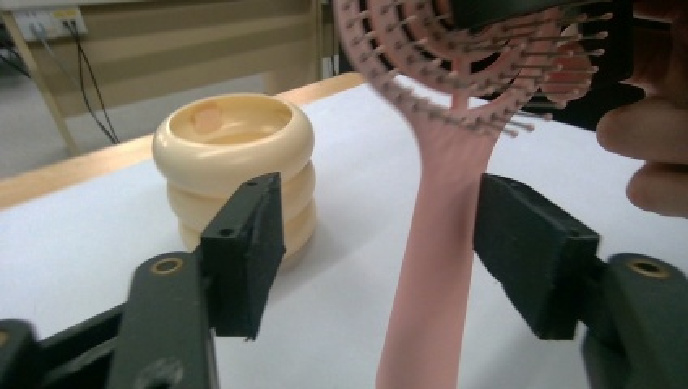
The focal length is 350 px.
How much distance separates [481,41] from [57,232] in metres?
0.337

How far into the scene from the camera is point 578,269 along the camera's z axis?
0.069m

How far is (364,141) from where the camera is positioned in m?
0.413

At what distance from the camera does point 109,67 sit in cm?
126.5

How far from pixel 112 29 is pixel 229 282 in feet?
5.003

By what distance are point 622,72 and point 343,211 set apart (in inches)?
8.60

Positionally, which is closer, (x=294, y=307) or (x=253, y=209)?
(x=253, y=209)

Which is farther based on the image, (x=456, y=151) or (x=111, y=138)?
(x=111, y=138)

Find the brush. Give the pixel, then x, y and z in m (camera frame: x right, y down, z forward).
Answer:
[455,162], at (0.037, -0.011, 0.117)

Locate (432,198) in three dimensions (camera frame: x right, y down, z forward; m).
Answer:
(0.030, 0.001, 0.120)

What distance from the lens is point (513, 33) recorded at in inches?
3.93

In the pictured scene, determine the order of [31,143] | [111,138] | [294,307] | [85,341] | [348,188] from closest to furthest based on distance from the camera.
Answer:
[85,341] → [294,307] → [348,188] → [111,138] → [31,143]

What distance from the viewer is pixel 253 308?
7.9 cm

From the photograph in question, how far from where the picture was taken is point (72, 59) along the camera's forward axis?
1194 millimetres

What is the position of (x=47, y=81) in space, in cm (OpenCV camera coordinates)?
(-101.4, -38.7, 119.5)

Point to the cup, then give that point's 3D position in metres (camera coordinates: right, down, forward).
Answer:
[236, 162], at (-0.061, -0.018, 0.198)

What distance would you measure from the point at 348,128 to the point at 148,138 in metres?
0.255

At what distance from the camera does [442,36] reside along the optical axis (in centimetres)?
10.4

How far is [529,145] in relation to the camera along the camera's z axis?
409 mm
